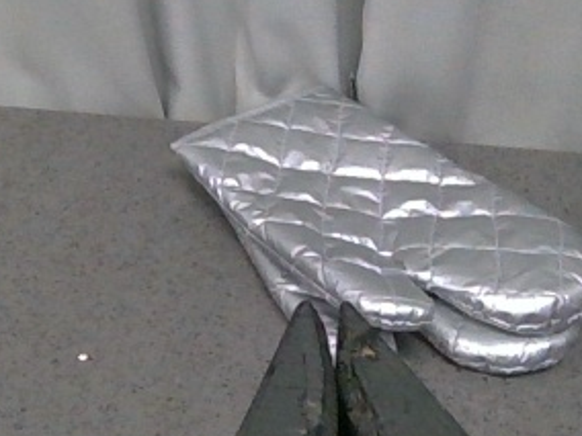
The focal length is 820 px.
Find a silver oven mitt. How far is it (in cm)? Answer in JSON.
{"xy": [347, 209], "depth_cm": 51.9}
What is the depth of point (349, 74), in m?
0.637
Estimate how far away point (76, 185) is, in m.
0.591
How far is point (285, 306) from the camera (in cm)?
47.9
